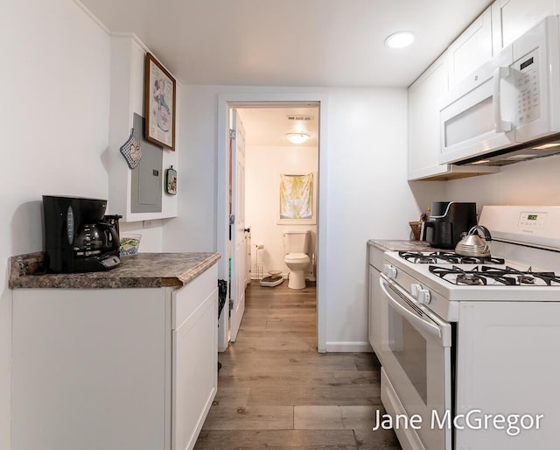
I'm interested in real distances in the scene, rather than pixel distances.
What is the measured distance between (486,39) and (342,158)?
1100 millimetres

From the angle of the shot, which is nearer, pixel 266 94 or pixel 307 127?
pixel 266 94

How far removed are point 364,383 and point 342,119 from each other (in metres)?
1.96

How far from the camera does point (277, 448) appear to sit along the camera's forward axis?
52.6 inches

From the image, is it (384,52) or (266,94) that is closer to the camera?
(384,52)

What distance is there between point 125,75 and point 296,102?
48.0 inches

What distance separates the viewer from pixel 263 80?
214 cm

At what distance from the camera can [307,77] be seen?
2.08 m

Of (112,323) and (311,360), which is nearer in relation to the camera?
(112,323)

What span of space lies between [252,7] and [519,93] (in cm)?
126

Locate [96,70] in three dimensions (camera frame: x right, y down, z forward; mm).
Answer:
(-990, -834, 1491)

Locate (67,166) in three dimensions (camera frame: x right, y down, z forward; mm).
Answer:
(-1011, -277, 1315)

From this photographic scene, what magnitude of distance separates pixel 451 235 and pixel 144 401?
6.07 ft

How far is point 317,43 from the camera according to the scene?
1.67 metres

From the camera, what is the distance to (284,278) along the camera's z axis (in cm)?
446

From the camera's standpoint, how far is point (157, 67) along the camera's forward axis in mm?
1807

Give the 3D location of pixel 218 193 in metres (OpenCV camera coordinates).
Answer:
(-0.50, -0.26, 2.24)

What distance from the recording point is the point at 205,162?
226cm

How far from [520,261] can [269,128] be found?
9.50ft

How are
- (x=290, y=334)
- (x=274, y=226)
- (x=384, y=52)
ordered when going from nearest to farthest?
(x=384, y=52) → (x=290, y=334) → (x=274, y=226)

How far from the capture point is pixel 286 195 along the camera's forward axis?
14.6ft

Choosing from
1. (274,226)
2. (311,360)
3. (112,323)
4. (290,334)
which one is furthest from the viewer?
(274,226)

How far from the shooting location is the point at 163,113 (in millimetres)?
1898
